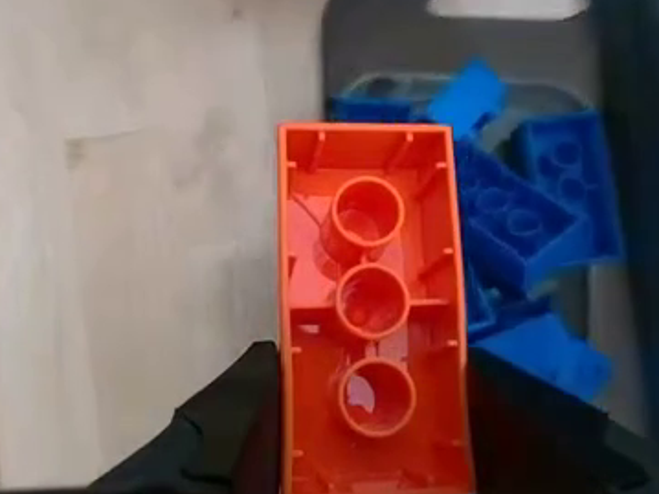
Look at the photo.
distance camera to the orange-red block near (375, 362) - 10 centimeters.
point-to-point distance the surface at (89, 359)–the orange-red block near (375, 362) - 21 centimeters.
the surface at (448, 30) camera depth - 24 centimeters.
straight-line distance the surface at (652, 346) to the surface at (155, 144) - 23 centimeters.
the surface at (89, 359) depth estimate - 27 centimeters.
the surface at (155, 144) depth value - 28 centimeters.
the surface at (147, 414) depth from viewpoint - 27 centimeters.
Euclidean the surface at (283, 67)–the surface at (448, 30) - 8 centimeters.
